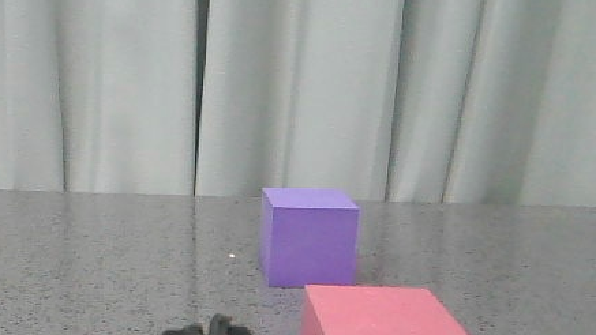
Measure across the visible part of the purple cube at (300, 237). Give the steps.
Physical span: about 6.8 cm
Edges: (261, 237), (356, 237)
Apparent span = 356 - 261 = 95 px
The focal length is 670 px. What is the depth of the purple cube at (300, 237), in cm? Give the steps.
Depth = focal length * physical span / apparent span = 670 * 6.8 / 95 = 48.0 cm
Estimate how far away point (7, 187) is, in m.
0.738
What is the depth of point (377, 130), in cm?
70.9
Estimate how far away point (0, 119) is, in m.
0.721
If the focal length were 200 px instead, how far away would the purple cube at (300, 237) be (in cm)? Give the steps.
Depth = focal length * physical span / apparent span = 200 * 6.8 / 95 = 14.3 cm
